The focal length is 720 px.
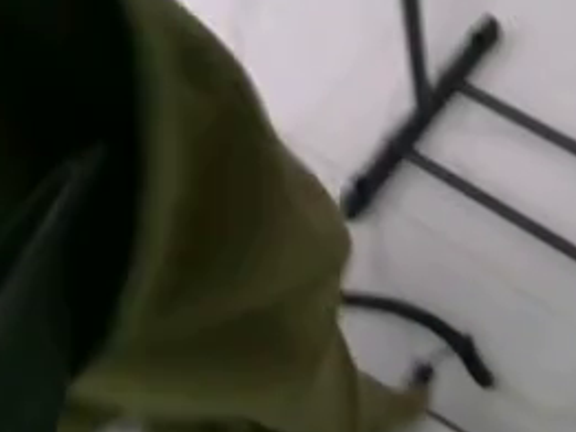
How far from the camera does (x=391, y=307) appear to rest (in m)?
1.00

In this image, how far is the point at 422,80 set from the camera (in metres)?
1.00

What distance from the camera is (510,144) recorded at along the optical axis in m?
1.05

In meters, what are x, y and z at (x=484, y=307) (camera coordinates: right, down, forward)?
(0.271, 0.125, 0.974)

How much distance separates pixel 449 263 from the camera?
100.6 cm

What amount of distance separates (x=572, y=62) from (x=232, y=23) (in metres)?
0.57

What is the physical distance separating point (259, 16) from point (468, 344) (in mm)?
663

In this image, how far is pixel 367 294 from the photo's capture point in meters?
1.01

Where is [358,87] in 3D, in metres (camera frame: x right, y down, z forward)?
(0.116, -0.210, 1.146)

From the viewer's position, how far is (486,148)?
1061 millimetres

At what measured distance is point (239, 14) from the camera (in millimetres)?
1250

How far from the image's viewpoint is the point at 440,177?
1056mm

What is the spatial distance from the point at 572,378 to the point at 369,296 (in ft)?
0.95

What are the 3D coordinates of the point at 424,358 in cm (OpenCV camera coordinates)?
(18.7, 19.2, 96.6)

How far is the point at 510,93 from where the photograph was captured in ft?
3.58
